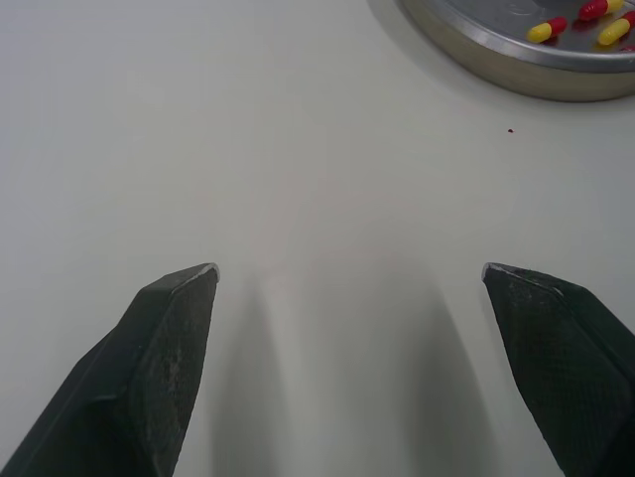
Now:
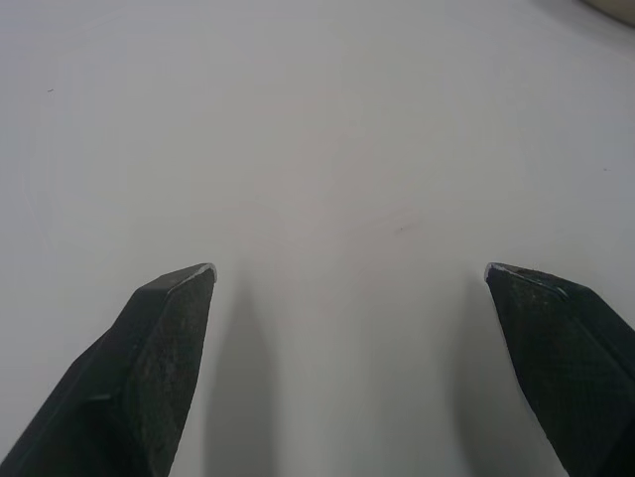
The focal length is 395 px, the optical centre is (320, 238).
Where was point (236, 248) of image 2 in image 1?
[106, 298]
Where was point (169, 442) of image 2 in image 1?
on the gripper
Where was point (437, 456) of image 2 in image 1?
out of view
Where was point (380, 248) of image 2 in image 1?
[242, 293]
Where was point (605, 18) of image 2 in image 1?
[456, 68]
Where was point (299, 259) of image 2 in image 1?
hidden
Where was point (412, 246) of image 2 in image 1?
[271, 290]
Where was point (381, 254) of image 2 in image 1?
[242, 299]
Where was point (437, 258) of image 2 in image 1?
[292, 301]
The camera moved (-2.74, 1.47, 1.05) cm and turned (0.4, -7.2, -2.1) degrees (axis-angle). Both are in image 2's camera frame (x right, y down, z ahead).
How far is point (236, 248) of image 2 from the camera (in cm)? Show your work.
Match in image 1: (106, 298)
Lens distortion: small
With the camera's turn undone = (106, 298) rotated by (-0.4, 7.2, 2.1) degrees = (164, 291)
Parallax in x = 164 - 236 = -72 px
Pixels from centre = 164 - 320 = -156 px
Depth = (focal length × move right - pixels from centre × move ahead) / parallax = (395 × (-2.74) - (-156) × 1.05) / (-72) = (-1082.3 - (-163.8)) / (-72) = -918.5 / (-72) = 12.8 cm
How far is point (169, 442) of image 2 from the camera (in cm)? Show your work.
Match in image 1: it moves with the camera, so can't triangulate
Depth ≈ 6.9 cm
